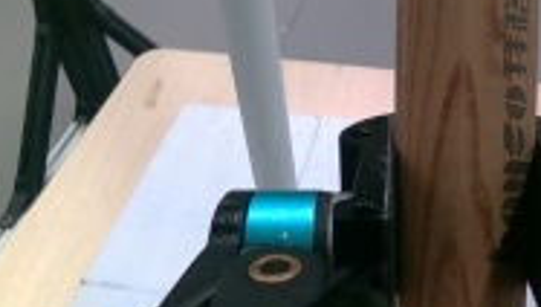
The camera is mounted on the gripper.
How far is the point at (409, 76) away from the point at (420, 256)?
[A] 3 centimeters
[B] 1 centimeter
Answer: A
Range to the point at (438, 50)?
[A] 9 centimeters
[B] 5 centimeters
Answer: A
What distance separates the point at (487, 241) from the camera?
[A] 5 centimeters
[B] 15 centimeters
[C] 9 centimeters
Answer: C
